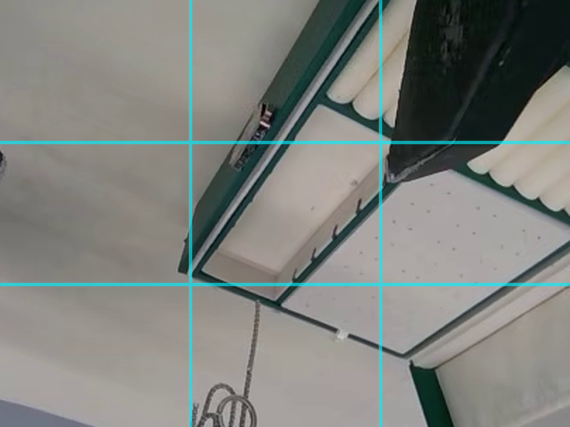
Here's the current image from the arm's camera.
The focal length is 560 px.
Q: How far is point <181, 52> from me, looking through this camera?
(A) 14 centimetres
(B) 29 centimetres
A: (B)
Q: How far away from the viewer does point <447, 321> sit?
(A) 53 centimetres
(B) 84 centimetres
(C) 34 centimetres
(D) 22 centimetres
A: (C)
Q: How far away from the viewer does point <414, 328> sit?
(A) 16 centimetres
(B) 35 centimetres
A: (B)
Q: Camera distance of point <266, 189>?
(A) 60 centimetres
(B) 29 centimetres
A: (B)
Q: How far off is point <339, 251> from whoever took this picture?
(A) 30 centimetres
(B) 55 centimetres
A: (A)
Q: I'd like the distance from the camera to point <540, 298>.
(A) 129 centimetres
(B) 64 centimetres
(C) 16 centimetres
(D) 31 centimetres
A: (D)
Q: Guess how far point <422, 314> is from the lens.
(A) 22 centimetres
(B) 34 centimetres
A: (B)
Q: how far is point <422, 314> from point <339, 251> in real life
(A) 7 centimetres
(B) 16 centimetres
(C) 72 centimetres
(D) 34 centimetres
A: (A)
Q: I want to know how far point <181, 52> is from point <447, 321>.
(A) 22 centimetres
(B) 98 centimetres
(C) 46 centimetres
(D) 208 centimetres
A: (A)
